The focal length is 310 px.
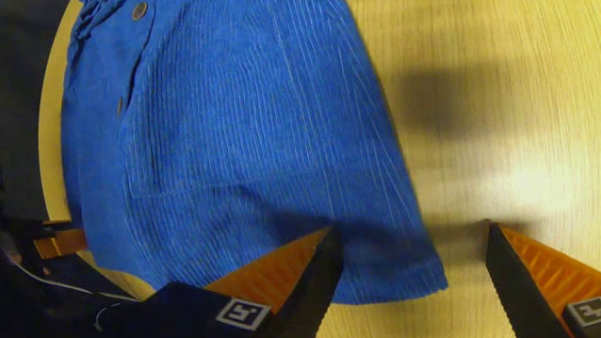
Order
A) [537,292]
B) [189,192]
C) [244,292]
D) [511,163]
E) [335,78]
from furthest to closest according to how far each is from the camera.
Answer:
1. [189,192]
2. [335,78]
3. [511,163]
4. [244,292]
5. [537,292]

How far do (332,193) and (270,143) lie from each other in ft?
0.15

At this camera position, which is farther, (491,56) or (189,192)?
(189,192)

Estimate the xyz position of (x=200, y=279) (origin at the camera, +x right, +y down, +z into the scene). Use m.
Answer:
(-0.077, 0.088, 0.197)

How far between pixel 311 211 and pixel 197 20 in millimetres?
175

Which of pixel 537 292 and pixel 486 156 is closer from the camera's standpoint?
pixel 537 292

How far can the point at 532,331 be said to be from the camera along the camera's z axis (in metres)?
0.07

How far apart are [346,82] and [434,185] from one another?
7.8cm

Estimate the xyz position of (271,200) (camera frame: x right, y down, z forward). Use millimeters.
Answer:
(-17, 20, 174)

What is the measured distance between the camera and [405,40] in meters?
0.14

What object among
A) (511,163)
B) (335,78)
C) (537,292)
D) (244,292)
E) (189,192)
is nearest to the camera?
(537,292)

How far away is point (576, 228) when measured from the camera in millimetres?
109

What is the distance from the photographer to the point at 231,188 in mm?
186

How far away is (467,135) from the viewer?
133 millimetres

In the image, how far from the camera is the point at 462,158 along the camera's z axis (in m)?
0.14

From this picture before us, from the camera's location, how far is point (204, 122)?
19.3cm

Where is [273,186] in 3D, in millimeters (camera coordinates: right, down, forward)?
(-16, 12, 172)

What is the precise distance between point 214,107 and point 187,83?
3.6 centimetres

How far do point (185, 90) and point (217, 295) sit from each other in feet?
0.53

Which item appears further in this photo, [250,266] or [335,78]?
[335,78]

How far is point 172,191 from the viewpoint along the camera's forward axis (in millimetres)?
206

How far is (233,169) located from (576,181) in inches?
7.70

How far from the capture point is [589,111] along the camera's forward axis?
101 mm
